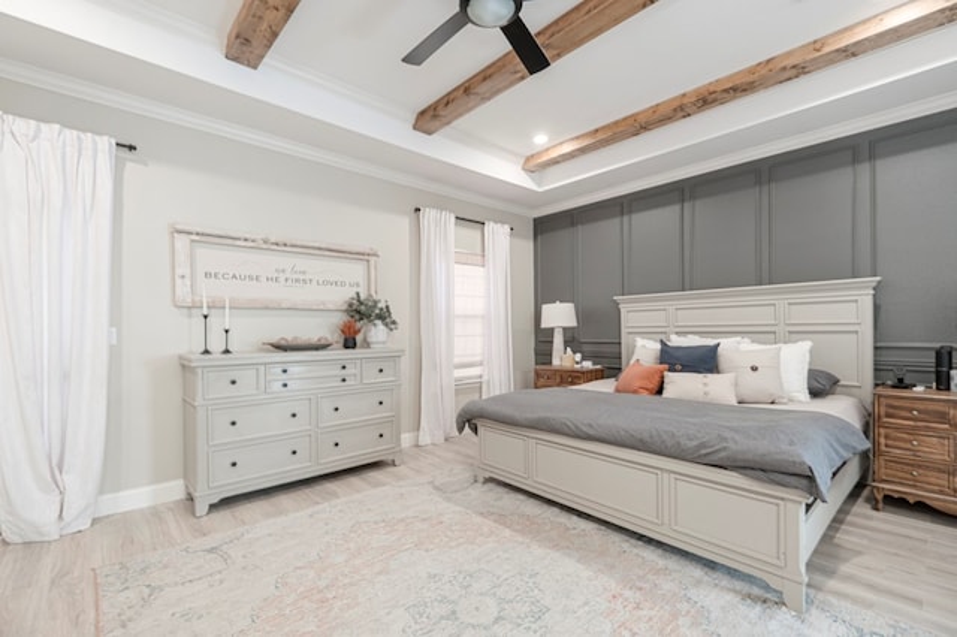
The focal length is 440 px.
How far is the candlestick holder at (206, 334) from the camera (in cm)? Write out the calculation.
Endpoints: (206, 313), (205, 354)
Actual size ≈ 31.5 cm
Apparent size = √((206 - 205)² + (354 - 313)²) = 41 px
Distance from the camera = focal length · actual size / apparent size = 440 · 31.5 / 41 = 338.0 cm
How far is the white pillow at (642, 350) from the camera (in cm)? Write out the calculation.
Endpoints: (628, 362), (659, 362)
Actual size ≈ 28.7 cm
Apparent size = 659 - 628 = 31 px
Distance from the camera = focal length · actual size / apparent size = 440 · 28.7 / 31 = 407.4 cm
